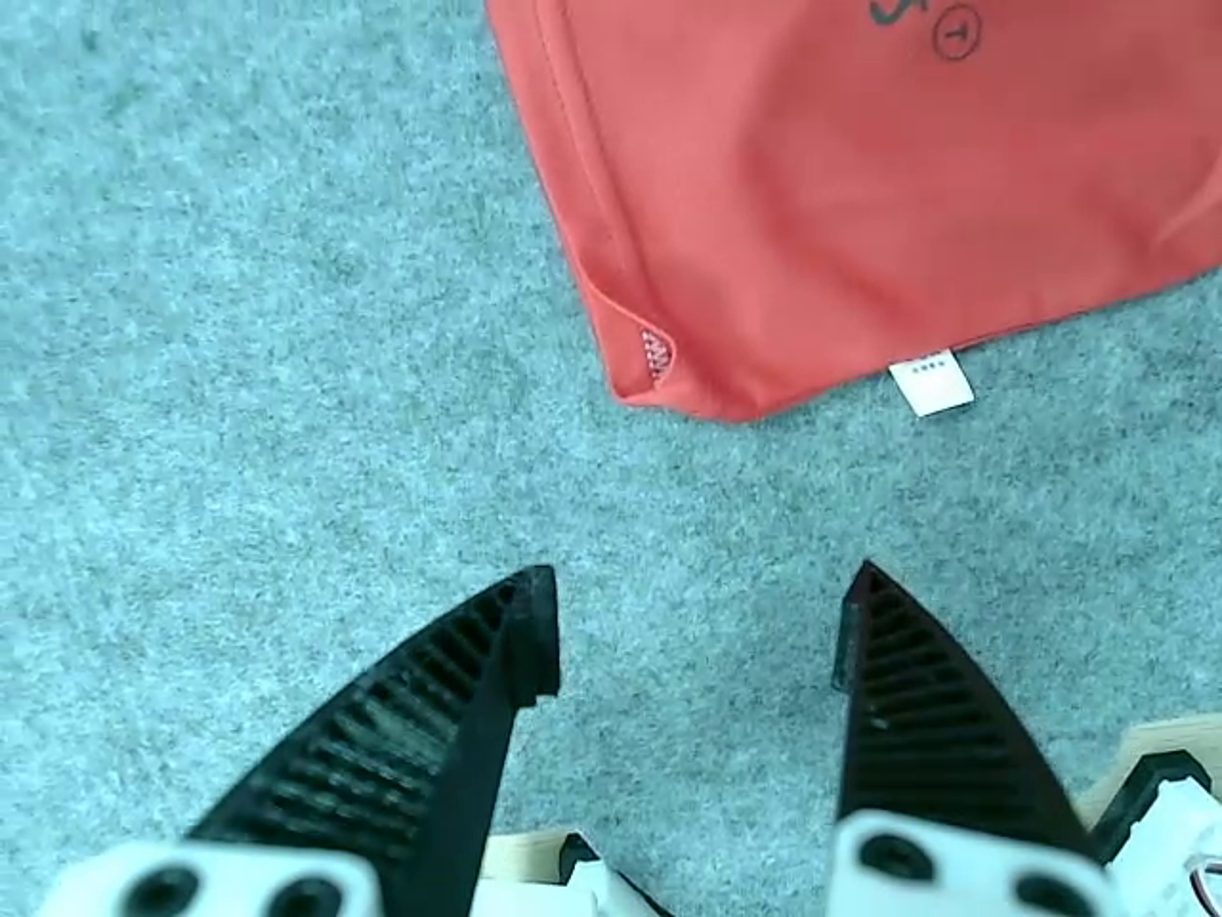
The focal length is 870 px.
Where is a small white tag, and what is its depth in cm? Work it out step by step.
Location: (928, 386)
Endpoints: (901, 393), (965, 373)
Apparent size = sqrt((965 - 901)**2 + (393 - 373)**2) = 67 px
True size ~ 1.6 cm
Depth = focal length * true size / apparent size = 870 * 1.6 / 67 = 20.8 cm
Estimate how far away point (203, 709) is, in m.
0.24
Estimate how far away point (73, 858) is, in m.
0.26
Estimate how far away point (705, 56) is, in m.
0.20
